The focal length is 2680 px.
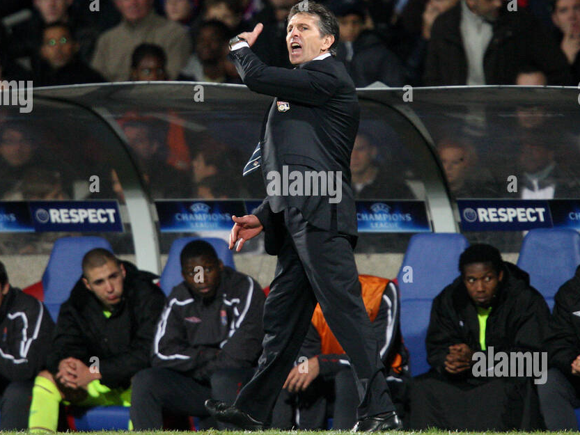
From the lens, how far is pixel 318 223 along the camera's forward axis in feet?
37.5

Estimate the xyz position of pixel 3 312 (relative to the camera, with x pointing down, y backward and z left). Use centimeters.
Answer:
(62, -1756, 187)

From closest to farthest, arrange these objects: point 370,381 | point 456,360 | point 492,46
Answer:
1. point 370,381
2. point 456,360
3. point 492,46

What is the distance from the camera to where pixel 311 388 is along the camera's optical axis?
52.6 ft

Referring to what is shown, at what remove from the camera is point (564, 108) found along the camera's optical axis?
1729cm

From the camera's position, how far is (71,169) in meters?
20.2

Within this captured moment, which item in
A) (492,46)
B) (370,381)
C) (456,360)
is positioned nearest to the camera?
(370,381)

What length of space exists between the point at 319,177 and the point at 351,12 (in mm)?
9479

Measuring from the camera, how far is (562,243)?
17.5m

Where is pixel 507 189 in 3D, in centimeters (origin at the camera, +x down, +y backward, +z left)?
(-20, -1893, -154)

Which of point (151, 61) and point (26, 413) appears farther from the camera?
point (151, 61)

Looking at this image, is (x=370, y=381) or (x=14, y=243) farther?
(x=14, y=243)

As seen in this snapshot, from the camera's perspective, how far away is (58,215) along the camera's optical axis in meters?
20.5

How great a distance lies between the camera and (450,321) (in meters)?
16.6

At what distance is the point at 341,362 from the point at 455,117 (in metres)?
2.72

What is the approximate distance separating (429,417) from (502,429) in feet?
1.71

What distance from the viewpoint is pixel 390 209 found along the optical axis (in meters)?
19.4

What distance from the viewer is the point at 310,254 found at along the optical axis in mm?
11461

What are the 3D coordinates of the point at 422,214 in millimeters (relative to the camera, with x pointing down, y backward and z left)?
(-20, -19167, -951)

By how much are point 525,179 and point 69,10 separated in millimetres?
6098

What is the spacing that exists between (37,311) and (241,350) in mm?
1796

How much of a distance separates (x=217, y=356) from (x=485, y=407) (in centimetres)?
174

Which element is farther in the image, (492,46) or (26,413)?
(492,46)
